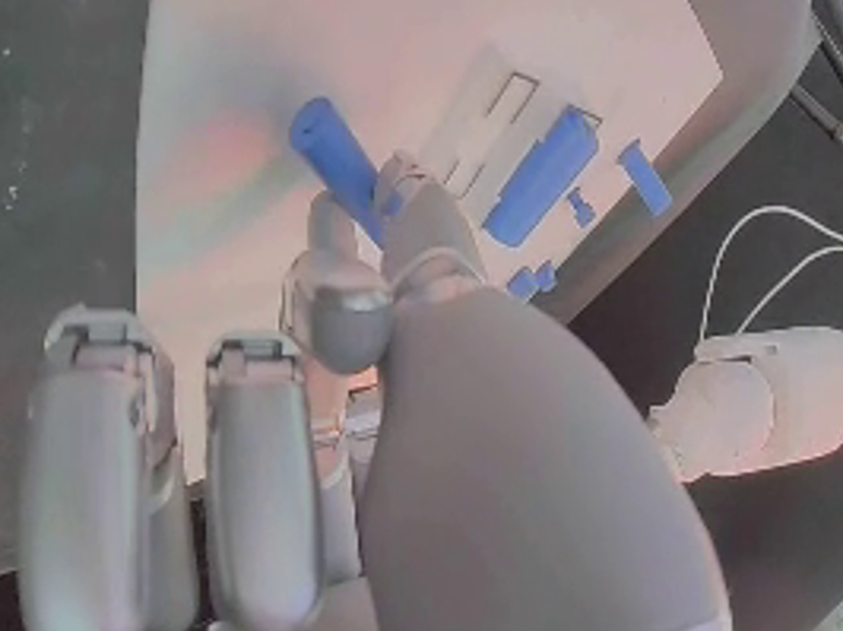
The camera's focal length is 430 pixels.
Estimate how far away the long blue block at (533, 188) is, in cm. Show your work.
Actual span: about 6.4 cm
Edge pixels: (496, 235), (592, 117)
Span in pixels = sqrt((592 - 496)^2 + (235 - 117)^2) = 152 px
Depth = focal length * actual span / span in pixels = 430 * 6.4 / 152 = 18.1 cm
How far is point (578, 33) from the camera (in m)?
0.163
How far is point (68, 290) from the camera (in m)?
0.115
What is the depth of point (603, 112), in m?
0.225
